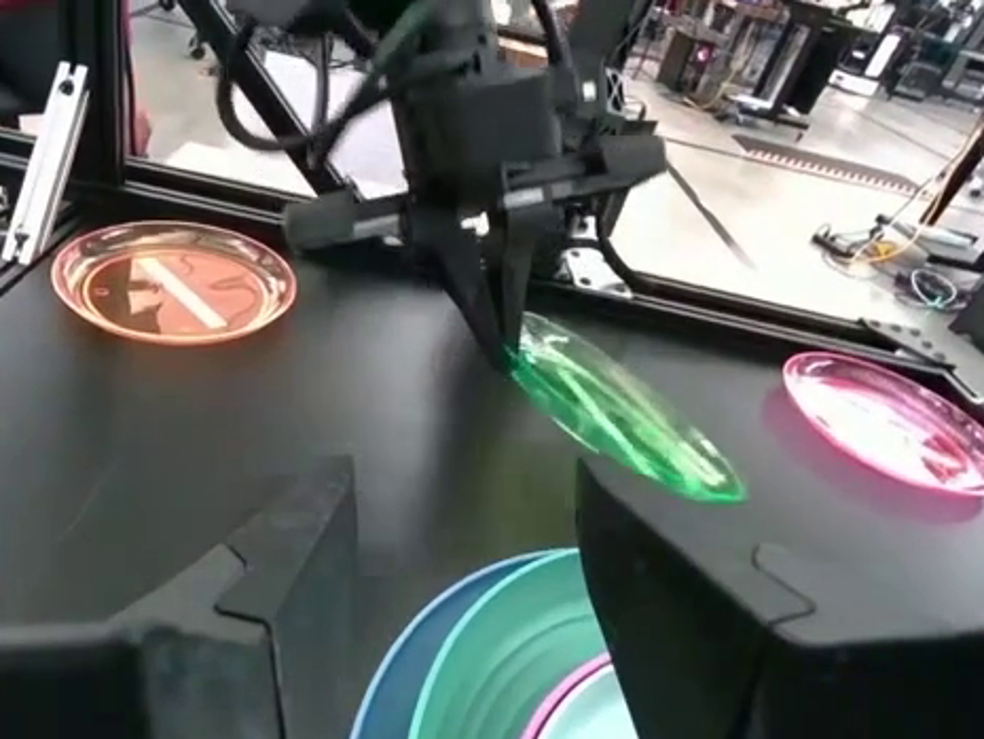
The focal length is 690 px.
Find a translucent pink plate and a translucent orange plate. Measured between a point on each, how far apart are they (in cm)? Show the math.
Translucent pink plate: at (883, 416), depth ≈ 51.0 cm
Translucent orange plate: at (176, 284), depth ≈ 45.3 cm
Difference across the image ≈ 51.8 cm
Depth difference = 51.0 - 45.3 = 5.7 cm
Total distance = √(difference across the image² + depth difference²) = √(51.8² + 5.7²) = 52.1 cm
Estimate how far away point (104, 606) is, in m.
0.272
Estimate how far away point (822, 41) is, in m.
4.419
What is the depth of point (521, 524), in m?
0.354
